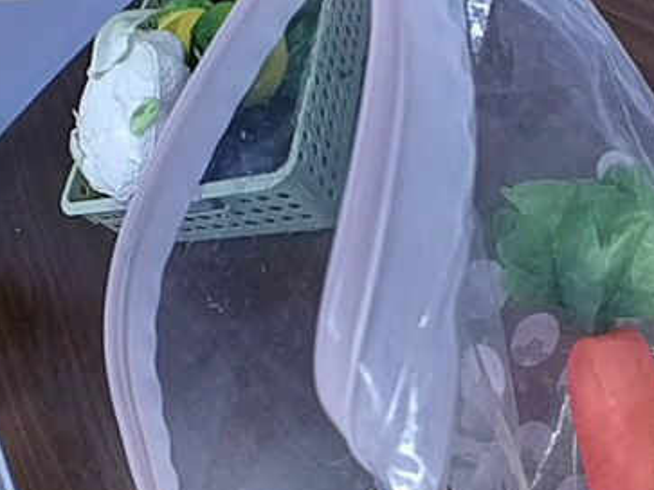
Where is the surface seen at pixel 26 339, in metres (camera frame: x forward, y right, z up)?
(0.520, -0.280, -0.091)

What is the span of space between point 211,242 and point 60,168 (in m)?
0.26

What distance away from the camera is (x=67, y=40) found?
743 mm

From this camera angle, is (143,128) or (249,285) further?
(249,285)

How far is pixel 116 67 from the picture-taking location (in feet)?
1.20

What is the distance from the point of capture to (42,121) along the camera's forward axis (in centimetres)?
68.5

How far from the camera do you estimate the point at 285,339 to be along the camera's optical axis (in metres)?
0.40

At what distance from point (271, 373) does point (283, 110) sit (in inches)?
6.91

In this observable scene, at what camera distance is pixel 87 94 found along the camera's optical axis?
38.4 centimetres

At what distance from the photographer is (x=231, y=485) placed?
374 millimetres

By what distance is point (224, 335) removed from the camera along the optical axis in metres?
0.42

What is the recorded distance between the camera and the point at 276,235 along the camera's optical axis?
17.21 inches

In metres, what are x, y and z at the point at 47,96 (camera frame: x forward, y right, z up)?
(0.709, -0.360, 0.178)

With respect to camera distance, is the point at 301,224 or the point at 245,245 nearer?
the point at 301,224

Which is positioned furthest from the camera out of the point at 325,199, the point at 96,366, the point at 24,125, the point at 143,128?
the point at 24,125

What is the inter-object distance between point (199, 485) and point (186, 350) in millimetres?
99

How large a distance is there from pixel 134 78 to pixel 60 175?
303 millimetres
